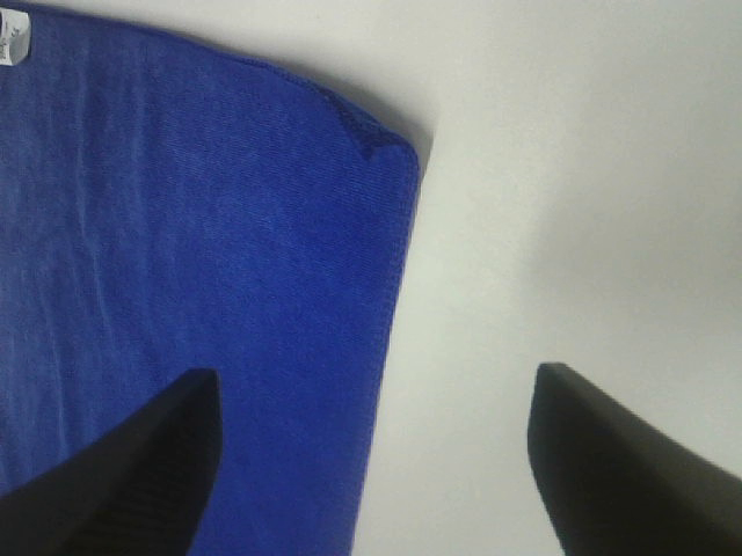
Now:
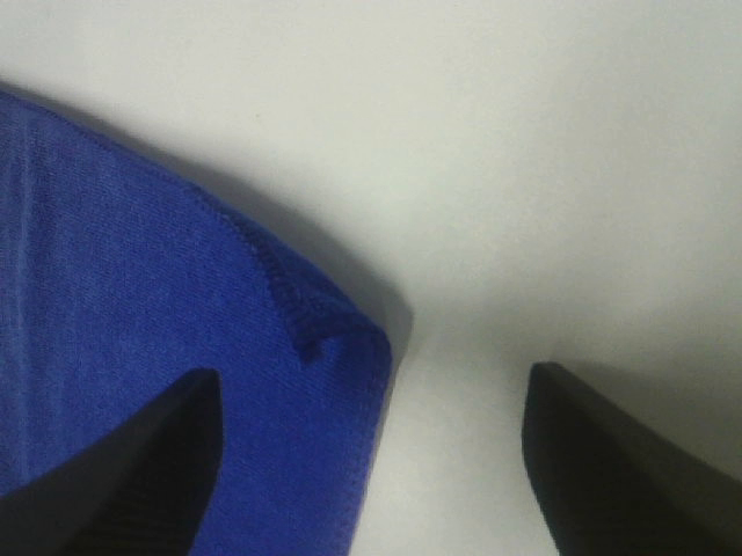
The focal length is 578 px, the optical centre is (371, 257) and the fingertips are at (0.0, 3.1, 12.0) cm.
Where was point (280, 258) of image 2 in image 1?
[344, 103]
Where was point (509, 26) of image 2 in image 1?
out of view
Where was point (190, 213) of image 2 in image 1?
[272, 93]
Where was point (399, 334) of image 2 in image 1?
[422, 149]
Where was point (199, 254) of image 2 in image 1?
[279, 122]
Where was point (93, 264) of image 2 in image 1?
[196, 144]
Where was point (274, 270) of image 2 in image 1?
[341, 109]
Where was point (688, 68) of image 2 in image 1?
out of view
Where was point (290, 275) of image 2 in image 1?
[351, 112]
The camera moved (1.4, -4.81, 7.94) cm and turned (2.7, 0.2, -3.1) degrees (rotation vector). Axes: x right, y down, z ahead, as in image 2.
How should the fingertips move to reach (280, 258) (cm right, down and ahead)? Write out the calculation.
Same point in image 1: (344, 103)
Lens distortion: small
Without the rotation = (344, 103) rotated by (-2.7, -0.2, 3.1) degrees = (350, 131)
Shift in y = 131 - 258 = -127 px
Pixels from centre = 131 - 257 = -126 px
Depth = (focal length × move down - pixels from centre × move ahead) / shift = (578 × (-4.81) - (-126) × 7.94) / (-127) = (-2780.18 - (-1000.44)) / (-127) = -1779.74 / (-127) = 14.0 cm
Right of the camera = (x - centre x) × depth / focal length = (280 - 371) × 14.0 / 578 = -2.2 cm
Down from the camera = (y - centre y) × depth / focal length = (258 - 257) × 14.0 / 578 = 0.0 cm
From the fingertips = (right, down, depth) - fingertips = (-2.2, 0.0, 14.0) - (0.0, 3.1, 12.0) = (-2.2, -3.1, 2.0) cm
Between the fingers? no
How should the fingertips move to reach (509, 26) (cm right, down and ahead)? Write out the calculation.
Same point in image 1: out of view, so can't triangulate
Depth by eye ≈ 12.6 cm
Right of the camera = (x - centre x) × depth / focal length = (509 - 371) × 12.6 / 578 = 3.0 cm
Down from the camera = (y - centre y) × depth / focal length = (26 - 257) × 12.6 / 578 = -5.0 cm
From the fingertips = (right, down, depth) - fingertips = (3.0, -5.0, 12.6) - (0.0, 3.1, 12.0) = (3.0, -8.1, 0.6) cm
Between the fingers? no
